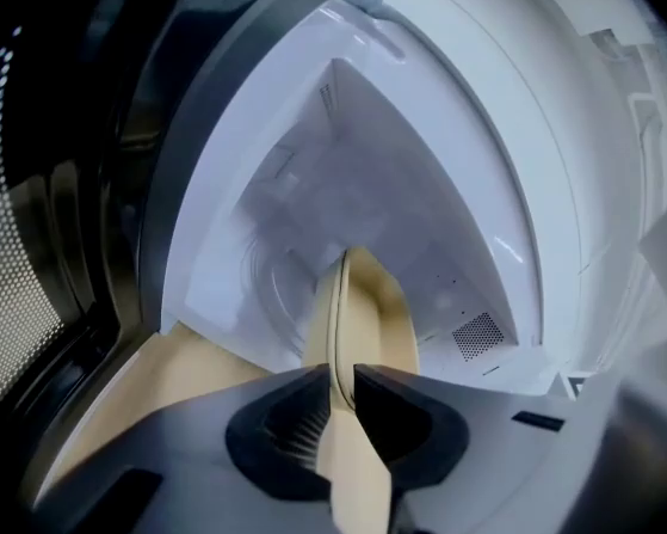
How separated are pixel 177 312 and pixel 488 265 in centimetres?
24.5

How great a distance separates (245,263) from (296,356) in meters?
0.12

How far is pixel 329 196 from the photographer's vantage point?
0.35 m

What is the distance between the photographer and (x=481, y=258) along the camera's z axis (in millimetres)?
94

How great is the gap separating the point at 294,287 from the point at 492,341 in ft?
0.90

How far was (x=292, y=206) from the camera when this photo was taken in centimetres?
35.0

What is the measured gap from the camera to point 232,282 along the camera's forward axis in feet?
0.57

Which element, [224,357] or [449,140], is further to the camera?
[224,357]

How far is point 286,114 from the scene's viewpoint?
2.62 inches

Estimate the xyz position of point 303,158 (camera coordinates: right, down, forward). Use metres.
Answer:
(-0.051, -0.181, 0.276)

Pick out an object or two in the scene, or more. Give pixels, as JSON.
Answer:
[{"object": "faint round turntable ring", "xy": [271, 281]}, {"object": "food container", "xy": [362, 314]}]

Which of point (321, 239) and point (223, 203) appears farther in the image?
point (321, 239)

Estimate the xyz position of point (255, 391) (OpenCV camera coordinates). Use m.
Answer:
(-0.033, 0.052, 0.064)

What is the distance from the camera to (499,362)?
16.1cm

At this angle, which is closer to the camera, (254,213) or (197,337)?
(197,337)

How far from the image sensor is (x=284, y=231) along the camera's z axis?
31.2 centimetres

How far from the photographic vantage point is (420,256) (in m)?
0.36

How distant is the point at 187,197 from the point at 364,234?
1.109 ft
